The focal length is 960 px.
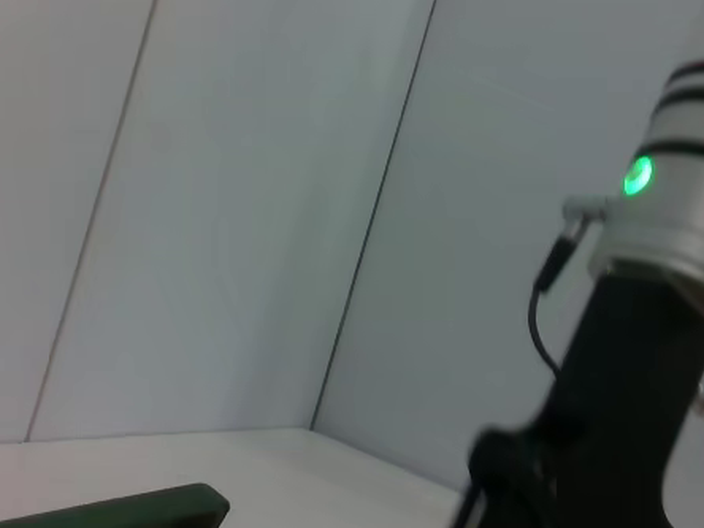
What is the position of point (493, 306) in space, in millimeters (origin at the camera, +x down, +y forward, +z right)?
(42, 938, 138)

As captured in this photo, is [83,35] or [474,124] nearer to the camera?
[83,35]

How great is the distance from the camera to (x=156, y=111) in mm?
693

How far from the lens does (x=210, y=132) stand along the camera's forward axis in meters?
0.750

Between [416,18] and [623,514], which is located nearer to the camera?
[623,514]

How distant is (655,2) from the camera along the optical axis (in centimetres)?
89.6

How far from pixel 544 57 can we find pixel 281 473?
18.38 inches

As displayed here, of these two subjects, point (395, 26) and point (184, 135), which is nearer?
point (184, 135)

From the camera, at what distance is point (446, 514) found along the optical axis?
2.725 feet

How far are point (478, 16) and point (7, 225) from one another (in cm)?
54.8

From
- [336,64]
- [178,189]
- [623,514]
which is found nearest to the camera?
[623,514]

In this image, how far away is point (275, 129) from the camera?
2.685 feet

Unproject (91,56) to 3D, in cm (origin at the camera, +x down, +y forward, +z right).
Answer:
(-13.6, 63.0, -17.0)

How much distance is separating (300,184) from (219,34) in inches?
7.23

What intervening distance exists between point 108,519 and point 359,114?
634 mm

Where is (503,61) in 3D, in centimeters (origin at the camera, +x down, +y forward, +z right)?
(-20.1, 95.6, 15.0)

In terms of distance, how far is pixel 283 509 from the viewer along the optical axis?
2.309 feet

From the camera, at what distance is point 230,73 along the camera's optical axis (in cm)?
75.2

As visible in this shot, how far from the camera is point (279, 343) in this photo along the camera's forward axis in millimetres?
912

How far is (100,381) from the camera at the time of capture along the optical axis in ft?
2.360

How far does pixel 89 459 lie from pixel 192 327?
5.87 inches

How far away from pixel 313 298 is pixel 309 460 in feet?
0.524

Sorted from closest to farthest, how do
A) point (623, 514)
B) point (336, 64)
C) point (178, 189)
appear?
point (623, 514)
point (178, 189)
point (336, 64)
